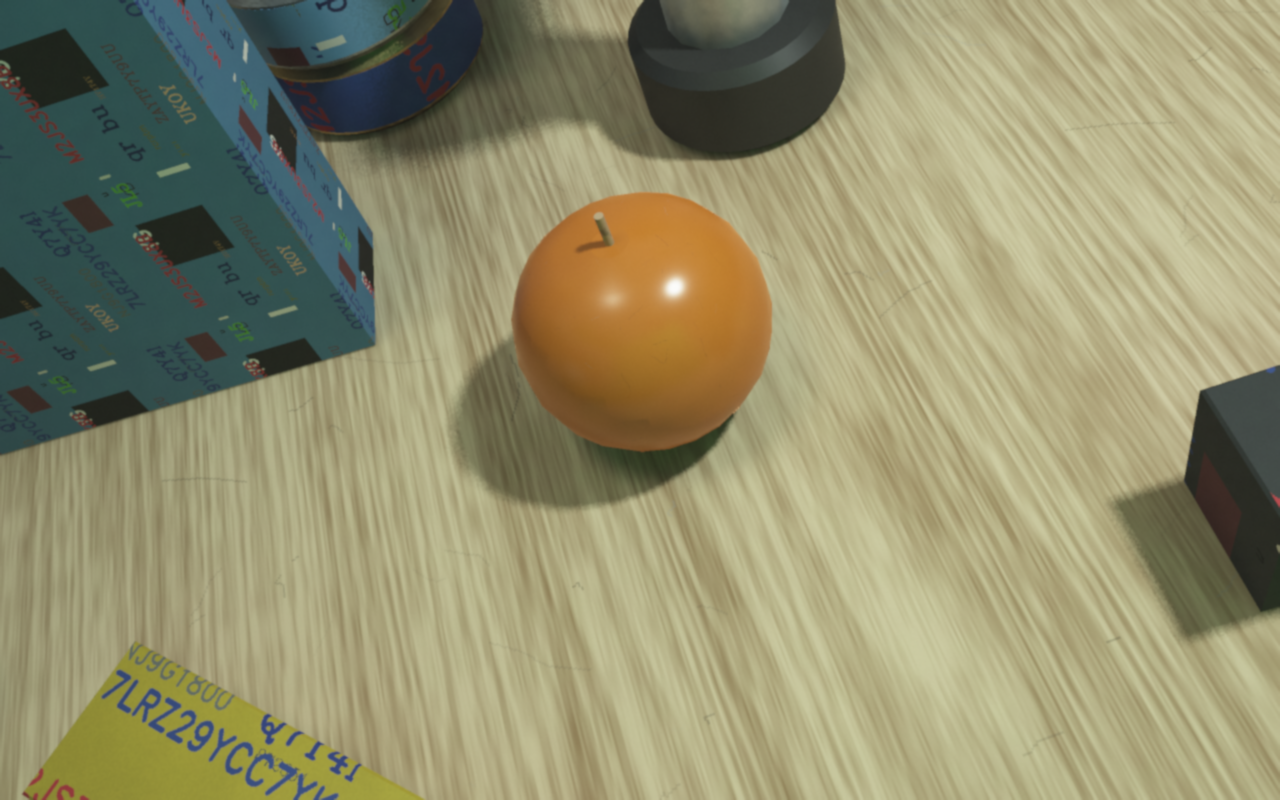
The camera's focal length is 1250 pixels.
Operator: I'm trying to tell which is farther from the camera, pixel [447, 72] or pixel [142, 320].
Robot: Pixel [447, 72]
Operator: What's the distance between pixel [447, 72] and pixel [94, 332]? Report lengths in centimeters.
Robot: 16.2cm
Operator: Going by depth from the camera, is pixel [741, 149] the nearer one relative to pixel [575, 355]?
Robot: No
Operator: What's the spatial distance between pixel [741, 149] and pixel [142, 320]? Report lengths in centimeters.
Robot: 19.9cm
Operator: Estimate how far from the lens pixel [218, 680] is. Report lengths in centimeters.
Robot: 35.3cm
